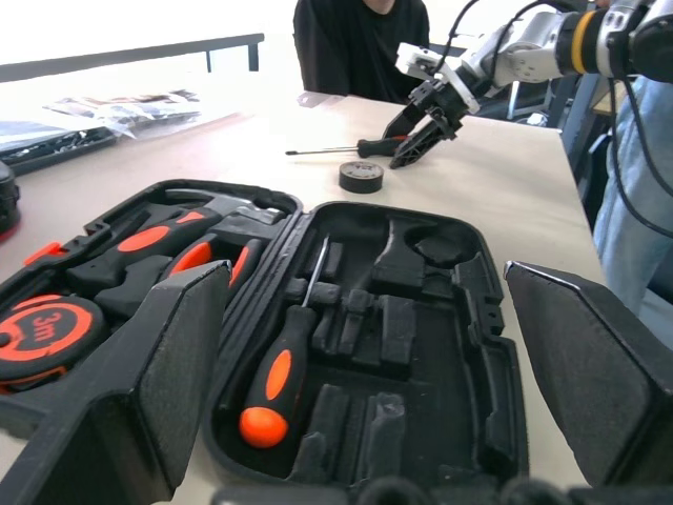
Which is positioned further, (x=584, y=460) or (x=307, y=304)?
(x=307, y=304)

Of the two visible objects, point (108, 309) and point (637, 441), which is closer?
point (637, 441)

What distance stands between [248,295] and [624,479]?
0.678 ft

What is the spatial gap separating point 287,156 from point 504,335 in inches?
13.79

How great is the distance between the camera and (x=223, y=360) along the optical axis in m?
0.204

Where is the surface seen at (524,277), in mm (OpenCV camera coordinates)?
(43, 5, 95)

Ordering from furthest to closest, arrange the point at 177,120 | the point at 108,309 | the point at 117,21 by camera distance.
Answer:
the point at 117,21, the point at 177,120, the point at 108,309

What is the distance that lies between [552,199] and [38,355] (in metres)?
0.476

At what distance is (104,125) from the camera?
0.506 m

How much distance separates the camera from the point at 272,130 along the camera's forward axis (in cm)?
60.3

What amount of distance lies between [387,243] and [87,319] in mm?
202

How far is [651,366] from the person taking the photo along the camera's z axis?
0.193ft

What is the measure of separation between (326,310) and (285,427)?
0.260ft

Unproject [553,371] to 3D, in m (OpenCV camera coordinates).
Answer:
(0.043, 0.023, 0.081)

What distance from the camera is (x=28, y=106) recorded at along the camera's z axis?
0.556 metres

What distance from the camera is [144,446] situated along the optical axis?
0.062 metres

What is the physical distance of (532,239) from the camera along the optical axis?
15.13 inches

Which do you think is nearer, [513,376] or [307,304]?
[513,376]

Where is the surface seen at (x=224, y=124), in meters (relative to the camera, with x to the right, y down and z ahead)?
(-0.165, -0.193, 0.613)

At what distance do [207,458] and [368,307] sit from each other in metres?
0.118

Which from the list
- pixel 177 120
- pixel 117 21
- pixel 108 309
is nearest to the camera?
pixel 108 309

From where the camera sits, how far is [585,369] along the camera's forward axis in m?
0.071

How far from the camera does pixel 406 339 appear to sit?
0.753ft
